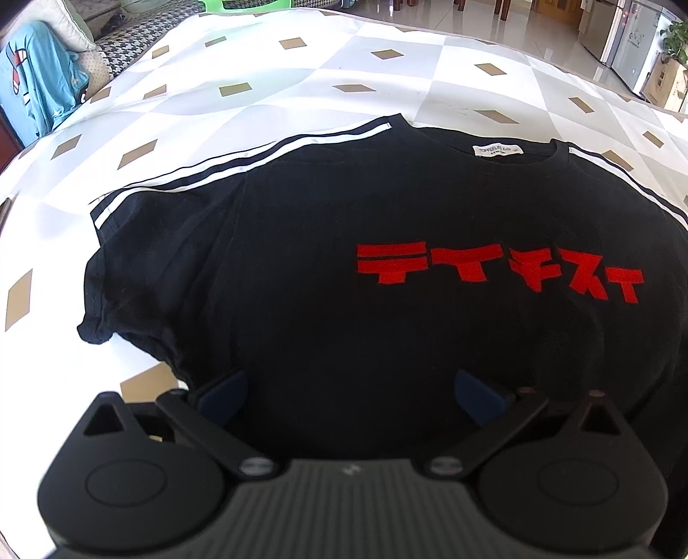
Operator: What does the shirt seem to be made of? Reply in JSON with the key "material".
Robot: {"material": "fabric"}
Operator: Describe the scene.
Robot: A black short-sleeved shirt with red characters on the front and white stripes along the shoulders is spread out on a white and grey patterned surface with tan diamonds. A dark gripper with two jaws reaches in from the bottom of the view. Behind is a room with a shiny tiled floor, and a light blue cloth with cushions at the upper left.
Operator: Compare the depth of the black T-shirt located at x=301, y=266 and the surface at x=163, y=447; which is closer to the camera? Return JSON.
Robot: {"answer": "surface at x=163, y=447"}
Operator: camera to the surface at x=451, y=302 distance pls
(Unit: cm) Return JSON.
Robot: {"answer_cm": 16.0}
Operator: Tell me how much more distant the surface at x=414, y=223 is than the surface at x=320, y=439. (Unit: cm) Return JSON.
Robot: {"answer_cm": 5.1}
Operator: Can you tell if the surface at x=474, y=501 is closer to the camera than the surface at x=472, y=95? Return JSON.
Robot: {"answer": true}
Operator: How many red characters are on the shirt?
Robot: Five
